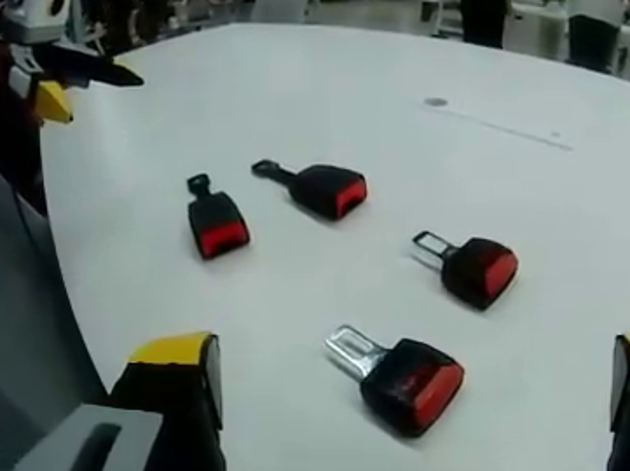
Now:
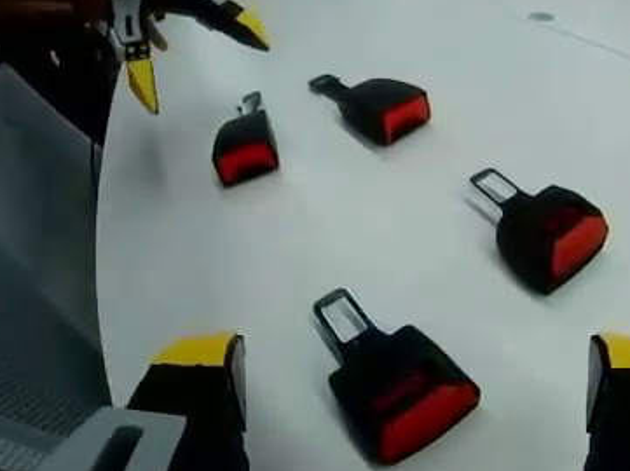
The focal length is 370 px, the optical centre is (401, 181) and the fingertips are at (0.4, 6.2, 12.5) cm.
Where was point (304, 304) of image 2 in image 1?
[316, 342]
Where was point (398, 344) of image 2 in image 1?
[401, 351]
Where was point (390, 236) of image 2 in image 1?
[361, 286]
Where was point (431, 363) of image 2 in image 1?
[430, 355]
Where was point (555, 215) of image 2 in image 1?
[483, 253]
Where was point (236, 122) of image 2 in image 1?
[201, 203]
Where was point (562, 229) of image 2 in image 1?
[489, 263]
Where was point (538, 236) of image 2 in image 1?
[475, 268]
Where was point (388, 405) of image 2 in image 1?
[409, 388]
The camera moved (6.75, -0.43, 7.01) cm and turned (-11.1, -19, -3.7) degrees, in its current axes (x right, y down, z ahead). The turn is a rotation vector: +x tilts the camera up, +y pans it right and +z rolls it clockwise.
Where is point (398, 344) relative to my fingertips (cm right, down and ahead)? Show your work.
Same point in image 1: (401, 351)
Lens distortion: large, but it mostly cancels out here
Corrected for the turn = (401, 351) rotated by (11.1, 19, 3.7) degrees = (515, 280)
Disparity in x = 515 - 398 = 117 px
Pixels from centre = 515 - 401 = 114 px
Depth = (focal length * move right - pixels from centre * move ahead) / disparity = (370 * 6.75 - 114 * 7.01) / 117 = (2497.5 - 799.14) / 117 = 1698.36 / 117 = 14.5 cm
Right of the camera: about -0.1 cm
Down from the camera: about 6.9 cm
From the fingertips = (right, down, depth) - fingertips = (-0.1, 6.9, 14.5) - (0.4, 6.2, 12.5) = (-0.5, 0.7, 2.0) cm
If I closed now, would that point be between the fingertips? no
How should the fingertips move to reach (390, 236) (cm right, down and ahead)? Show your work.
Same point in image 1: (361, 286)
Lens distortion: small
Corrected for the turn = (361, 286) rotated by (11.1, 19, 3.7) degrees = (480, 213)
Disparity in x = 480 - 390 = 90 px
Pixels from centre = 480 - 401 = 79 px
Depth = (focal length * move right - pixels from centre * move ahead) / disparity = (370 * 6.75 - 79 * 7.01) / 90 = (2497.5 - 553.79) / 90 = 1943.71 / 90 = 21.6 cm
Right of the camera = (x - centre x) * depth / focal length = (390 - 401) * 21.6 / 370 = -0.6 cm
Down from the camera = (y - centre y) * depth / focal length = (236 - 181) * 21.6 / 370 = 3.2 cm
From the fingertips = (right, down, depth) - fingertips = (-0.6, 3.2, 21.6) - (0.4, 6.2, 12.5) = (-1.0, -3.0, 9.1) cm
If I closed now, would that point be between the fingertips? no
